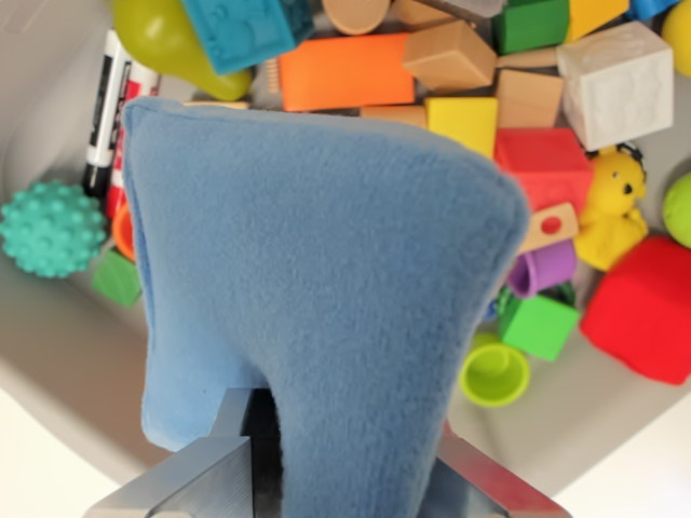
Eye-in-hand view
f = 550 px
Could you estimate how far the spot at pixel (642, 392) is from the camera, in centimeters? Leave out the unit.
41.9
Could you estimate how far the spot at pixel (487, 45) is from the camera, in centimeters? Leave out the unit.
36.0
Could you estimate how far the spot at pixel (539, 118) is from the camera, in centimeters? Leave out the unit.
39.0
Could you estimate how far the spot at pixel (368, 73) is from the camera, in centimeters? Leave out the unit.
37.5
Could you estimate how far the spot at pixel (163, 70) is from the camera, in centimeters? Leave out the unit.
35.9
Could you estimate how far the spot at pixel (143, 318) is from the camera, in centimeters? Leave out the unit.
44.2
